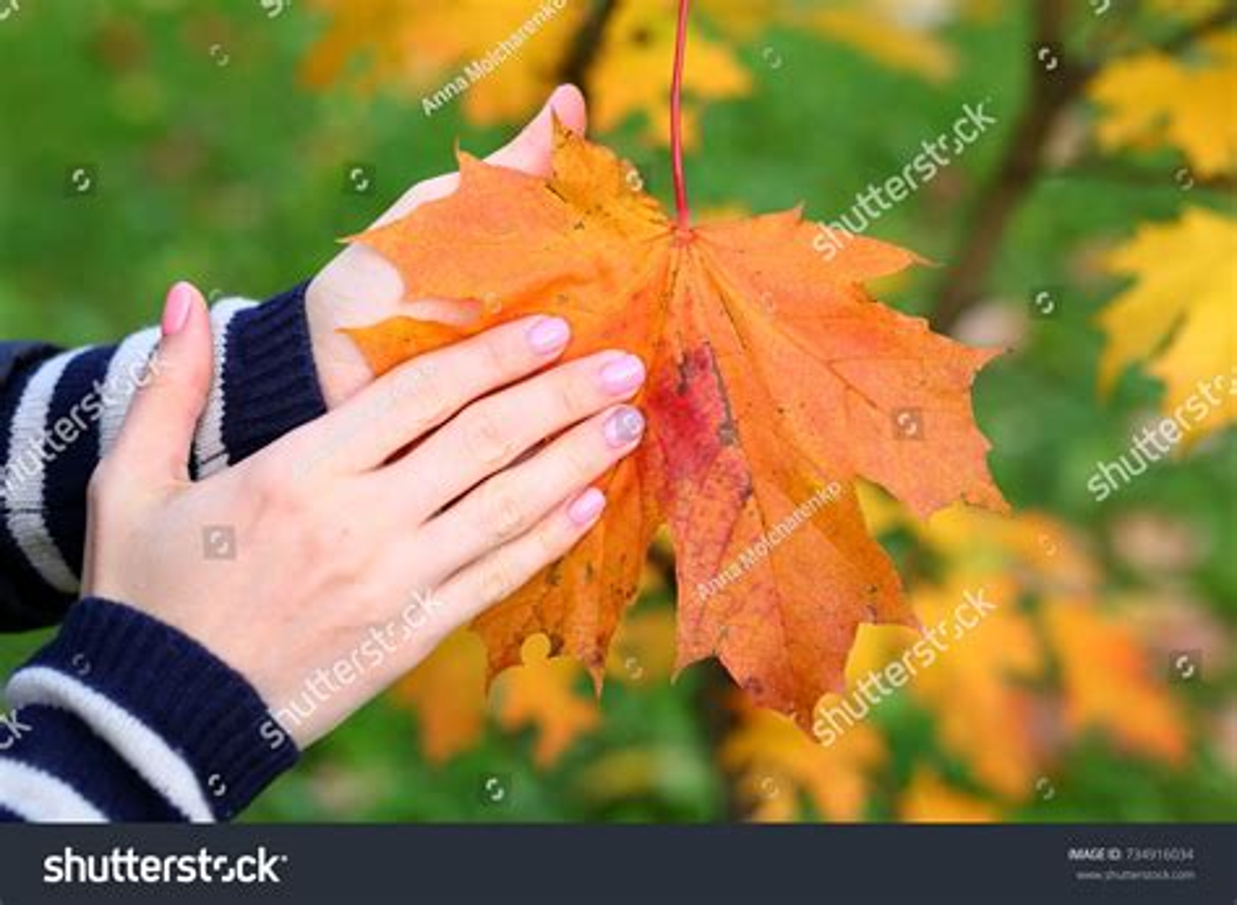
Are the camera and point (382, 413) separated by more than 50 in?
No

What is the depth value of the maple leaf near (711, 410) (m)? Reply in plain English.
From the lens, the maple leaf near (711, 410) is about 0.710 m away.

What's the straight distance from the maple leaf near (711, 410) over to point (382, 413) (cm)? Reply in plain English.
The maple leaf near (711, 410) and point (382, 413) are 9.8 cm apart.

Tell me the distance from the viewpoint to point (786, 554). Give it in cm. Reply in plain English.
The distance from the camera to point (786, 554) is 69.7 cm.

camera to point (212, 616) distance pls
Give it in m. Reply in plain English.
Seen from the camera, point (212, 616) lies at a depth of 0.706 m.

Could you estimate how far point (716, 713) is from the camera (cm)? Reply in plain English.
From the viewpoint of this photo, point (716, 713) is 105.6 cm away.

